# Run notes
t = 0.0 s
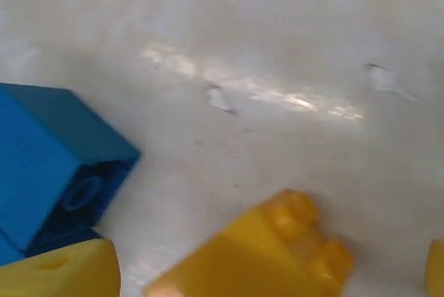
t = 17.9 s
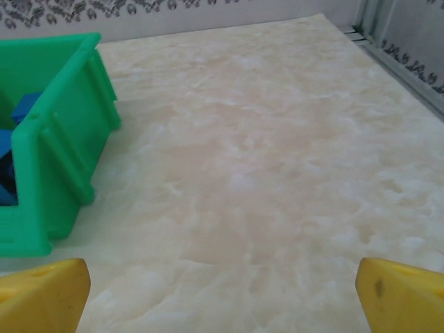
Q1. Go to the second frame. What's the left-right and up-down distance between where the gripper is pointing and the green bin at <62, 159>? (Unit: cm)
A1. 9.7 to the left and 0.6 up

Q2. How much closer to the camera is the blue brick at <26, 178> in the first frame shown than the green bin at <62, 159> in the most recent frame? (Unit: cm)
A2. 3.7

